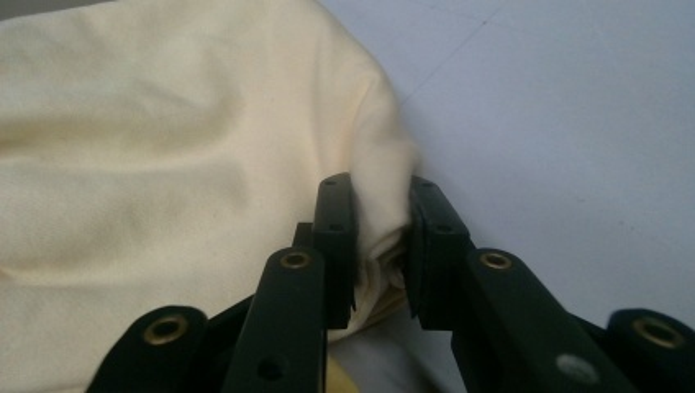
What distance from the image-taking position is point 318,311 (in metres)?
0.058

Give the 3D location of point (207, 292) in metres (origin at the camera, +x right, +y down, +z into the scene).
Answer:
(-0.041, 0.028, 0.104)

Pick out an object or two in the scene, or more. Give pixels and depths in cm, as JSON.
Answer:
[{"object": "cream cloth", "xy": [163, 164], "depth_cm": 14.9}]

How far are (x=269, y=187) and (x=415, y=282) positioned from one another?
7.0 cm

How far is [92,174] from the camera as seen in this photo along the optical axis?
149 mm

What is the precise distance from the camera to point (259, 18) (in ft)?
0.574

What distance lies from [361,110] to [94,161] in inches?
4.82

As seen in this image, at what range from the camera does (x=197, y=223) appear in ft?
0.406

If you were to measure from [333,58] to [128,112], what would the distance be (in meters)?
0.099

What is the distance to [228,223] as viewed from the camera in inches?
4.77

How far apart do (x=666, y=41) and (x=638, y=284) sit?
0.353 feet

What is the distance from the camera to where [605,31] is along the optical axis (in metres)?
0.150

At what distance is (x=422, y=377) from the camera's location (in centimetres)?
9.3

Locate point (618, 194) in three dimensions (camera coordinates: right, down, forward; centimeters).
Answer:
(8.5, -0.1, 11.0)

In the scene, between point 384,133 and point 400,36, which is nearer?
point 384,133

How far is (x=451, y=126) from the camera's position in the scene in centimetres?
13.8

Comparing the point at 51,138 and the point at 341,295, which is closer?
the point at 341,295

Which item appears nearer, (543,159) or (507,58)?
(543,159)
